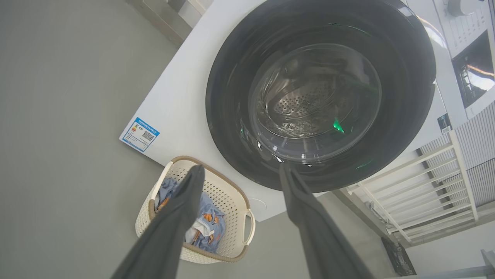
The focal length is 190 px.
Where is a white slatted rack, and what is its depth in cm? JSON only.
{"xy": [425, 186], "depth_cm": 154.1}
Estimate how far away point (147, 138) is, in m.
0.52
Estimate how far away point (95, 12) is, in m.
0.75
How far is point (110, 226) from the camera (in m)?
0.42
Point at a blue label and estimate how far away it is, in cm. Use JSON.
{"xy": [139, 134], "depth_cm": 50.8}
